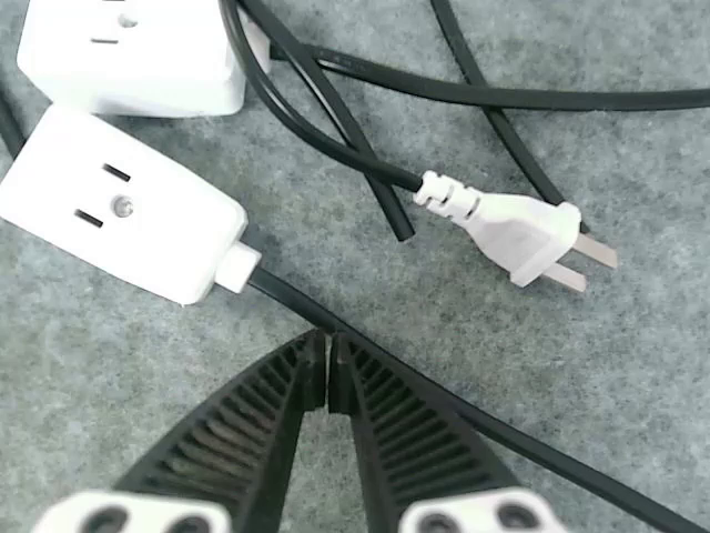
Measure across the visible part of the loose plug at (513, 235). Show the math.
Real size ~ 2.0 cm
Edges: (506, 269), (522, 196)
Size in pixels = sqrt((522 - 506)**2 + (269 - 196)**2) = 75 px
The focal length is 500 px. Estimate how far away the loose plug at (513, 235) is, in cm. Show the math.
Depth = focal length * real size / size in pixels = 500 * 2.0 / 75 = 13.3 cm
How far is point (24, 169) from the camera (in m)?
0.11
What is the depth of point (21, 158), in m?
0.11
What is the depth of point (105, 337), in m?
0.13
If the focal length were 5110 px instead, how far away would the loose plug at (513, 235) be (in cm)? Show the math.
Depth = focal length * real size / size in pixels = 5110 * 2.0 / 75 = 136.3 cm
